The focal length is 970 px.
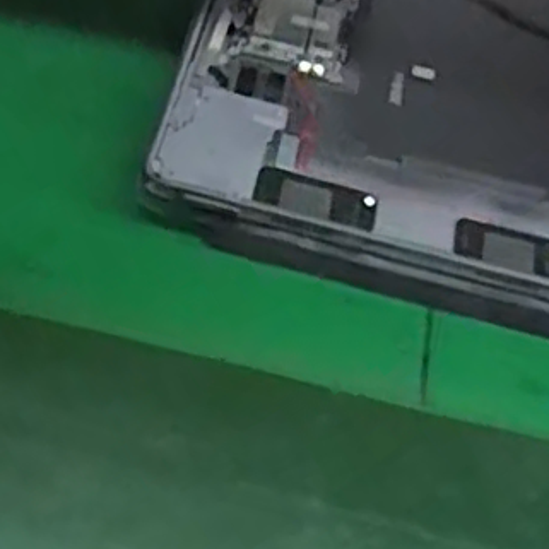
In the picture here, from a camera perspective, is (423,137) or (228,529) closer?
(228,529)

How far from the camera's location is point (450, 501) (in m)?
0.282

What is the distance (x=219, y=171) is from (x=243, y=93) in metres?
0.039

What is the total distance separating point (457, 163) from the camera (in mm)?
336

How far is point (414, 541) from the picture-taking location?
0.906 ft

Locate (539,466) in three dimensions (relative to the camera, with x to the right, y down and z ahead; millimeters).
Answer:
(75, 55, 292)

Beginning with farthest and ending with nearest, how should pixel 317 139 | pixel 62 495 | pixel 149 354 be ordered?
1. pixel 317 139
2. pixel 149 354
3. pixel 62 495

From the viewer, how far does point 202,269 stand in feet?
1.130

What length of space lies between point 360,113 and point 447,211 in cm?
4.7

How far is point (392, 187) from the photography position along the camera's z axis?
322 millimetres

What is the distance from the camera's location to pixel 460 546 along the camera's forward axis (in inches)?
10.92

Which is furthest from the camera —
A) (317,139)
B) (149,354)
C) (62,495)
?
(317,139)

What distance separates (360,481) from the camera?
0.283 metres

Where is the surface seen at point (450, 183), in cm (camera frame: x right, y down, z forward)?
(5.8, -3.0, 32.9)

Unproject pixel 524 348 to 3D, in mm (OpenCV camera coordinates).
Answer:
(79, 23, 322)

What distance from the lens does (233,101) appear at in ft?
1.080

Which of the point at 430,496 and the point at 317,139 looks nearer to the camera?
the point at 430,496

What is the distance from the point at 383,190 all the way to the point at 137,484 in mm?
123

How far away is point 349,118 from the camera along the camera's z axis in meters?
0.336

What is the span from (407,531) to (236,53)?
0.558ft

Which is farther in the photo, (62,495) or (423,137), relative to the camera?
(423,137)

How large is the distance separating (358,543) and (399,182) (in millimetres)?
117

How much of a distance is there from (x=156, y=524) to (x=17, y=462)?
4.3 cm
